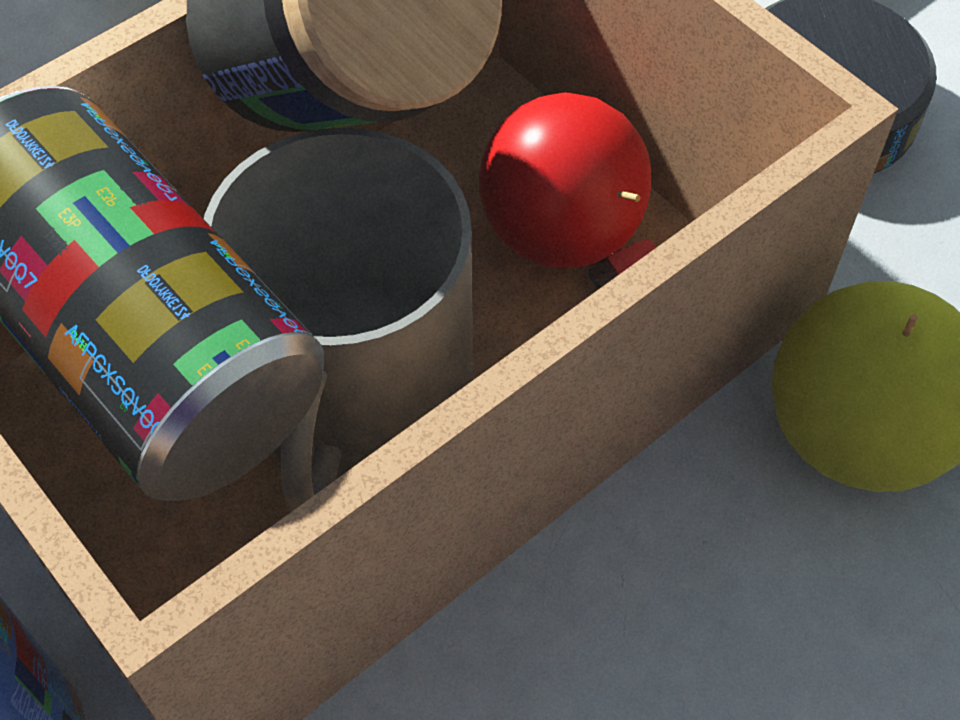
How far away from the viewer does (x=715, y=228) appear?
16.63 inches

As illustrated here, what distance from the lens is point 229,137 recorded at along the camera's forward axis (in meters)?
0.532

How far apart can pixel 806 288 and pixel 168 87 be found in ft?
0.819

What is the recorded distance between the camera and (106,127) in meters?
0.412

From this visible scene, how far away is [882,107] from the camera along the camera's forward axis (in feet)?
1.472

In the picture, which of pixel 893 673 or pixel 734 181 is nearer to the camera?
pixel 893 673

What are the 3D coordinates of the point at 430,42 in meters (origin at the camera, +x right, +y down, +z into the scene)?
(-0.015, -0.096, 0.410)

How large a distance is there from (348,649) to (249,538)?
2.77 inches

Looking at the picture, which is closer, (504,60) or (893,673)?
(893,673)

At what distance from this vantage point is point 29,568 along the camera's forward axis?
49.2cm

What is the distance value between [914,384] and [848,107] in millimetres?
95

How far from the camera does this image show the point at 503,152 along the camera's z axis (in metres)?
0.516

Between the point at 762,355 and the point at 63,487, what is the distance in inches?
10.82

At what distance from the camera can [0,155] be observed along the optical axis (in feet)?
1.284

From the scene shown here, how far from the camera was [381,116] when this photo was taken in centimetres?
42.4

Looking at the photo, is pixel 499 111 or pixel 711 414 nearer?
pixel 711 414

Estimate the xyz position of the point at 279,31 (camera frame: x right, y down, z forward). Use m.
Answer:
(-0.060, -0.098, 0.404)
